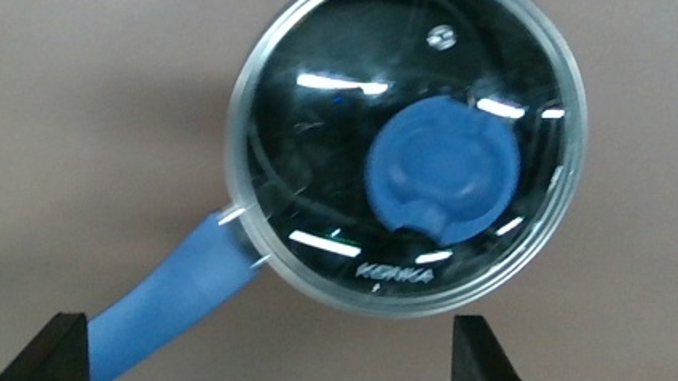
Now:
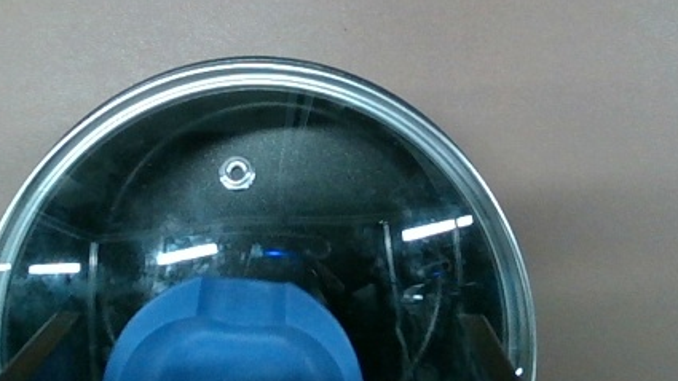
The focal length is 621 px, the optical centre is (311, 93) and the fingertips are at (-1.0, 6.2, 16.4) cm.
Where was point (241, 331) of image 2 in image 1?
[455, 134]
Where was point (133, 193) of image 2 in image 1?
[367, 31]
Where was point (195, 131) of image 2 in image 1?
out of view
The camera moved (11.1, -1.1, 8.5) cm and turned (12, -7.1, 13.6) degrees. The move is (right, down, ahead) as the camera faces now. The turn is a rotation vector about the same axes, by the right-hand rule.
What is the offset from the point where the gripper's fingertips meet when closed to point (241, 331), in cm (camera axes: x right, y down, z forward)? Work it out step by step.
In image 1: (455, 134)
Lens distortion: small
Corrected for the turn = (455, 134) rotated by (-12, 7.1, -13.6) degrees = (567, 224)
Disparity in x = 567 - 241 = 326 px
Pixels from centre = 567 - 311 = 256 px
Depth = (focal length * move right - pixels from centre * move ahead) / disparity = (621 * 11.1 - 256 * 8.5) / 326 = (6893.1 - 2176) / 326 = 4717.1 / 326 = 14.5 cm
Right of the camera = (x - centre x) * depth / focal length = (241 - 311) * 14.5 / 621 = -1.6 cm
Down from the camera = (y - centre y) * depth / focal length = (331 - 93) * 14.5 / 621 = 5.6 cm
From the fingertips = (right, down, depth) - fingertips = (-1.6, 5.6, 14.5) - (-1.0, 6.2, 16.4) = (-0.6, -0.6, -1.9) cm
Is that point where the fingertips would close? yes
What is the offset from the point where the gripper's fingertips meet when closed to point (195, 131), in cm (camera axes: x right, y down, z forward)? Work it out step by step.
In image 1: out of view, so can't triangulate
Estimated depth: about 20.1 cm
Right of the camera = (x - centre x) * depth / focal length = (195 - 311) * 20.1 / 621 = -3.8 cm
Down from the camera = (y - centre y) * depth / focal length = (131 - 93) * 20.1 / 621 = 1.2 cm
From the fingertips = (right, down, depth) - fingertips = (-3.8, 1.2, 20.1) - (-1.0, 6.2, 16.4) = (-2.8, -5.0, 3.7) cm
Is that point where the fingertips would close? no
